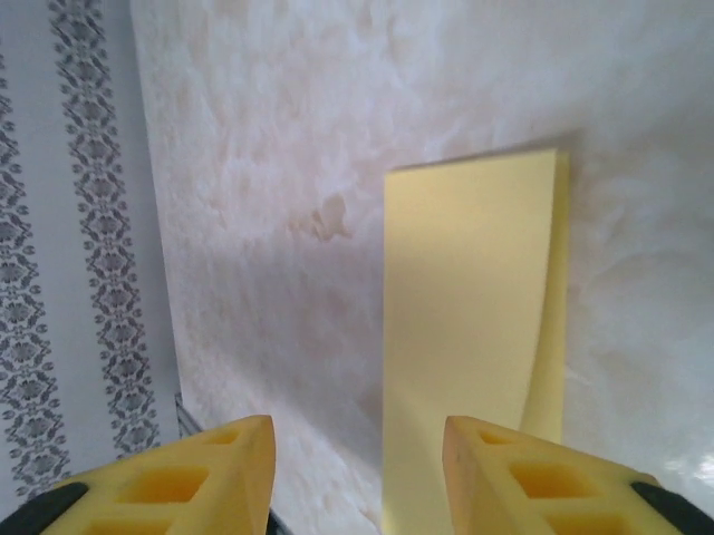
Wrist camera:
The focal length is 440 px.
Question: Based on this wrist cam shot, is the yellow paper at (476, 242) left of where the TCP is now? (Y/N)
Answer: N

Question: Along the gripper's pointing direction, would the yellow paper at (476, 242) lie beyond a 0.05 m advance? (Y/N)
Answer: Y

